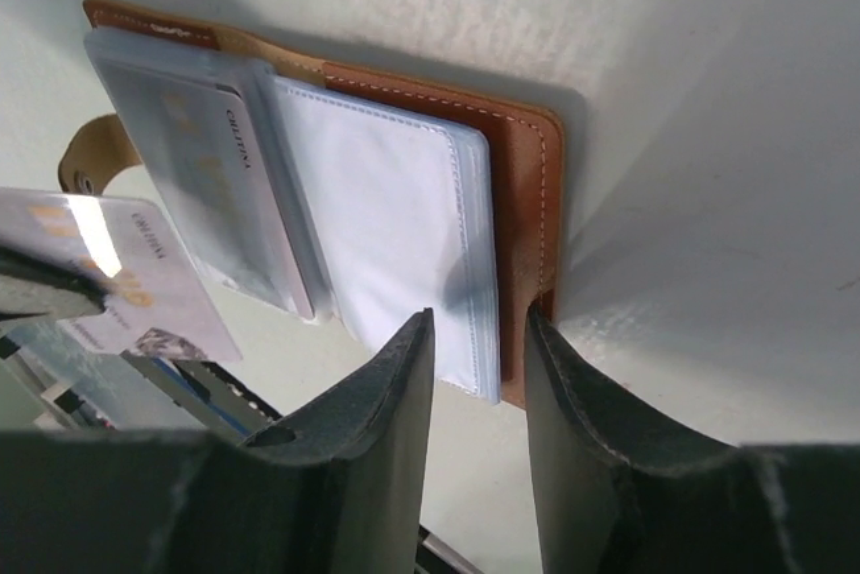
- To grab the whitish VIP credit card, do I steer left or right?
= left
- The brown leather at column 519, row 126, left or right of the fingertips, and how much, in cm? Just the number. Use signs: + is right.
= 0.9
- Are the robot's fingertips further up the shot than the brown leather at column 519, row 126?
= No
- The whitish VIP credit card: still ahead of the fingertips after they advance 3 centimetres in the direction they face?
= No
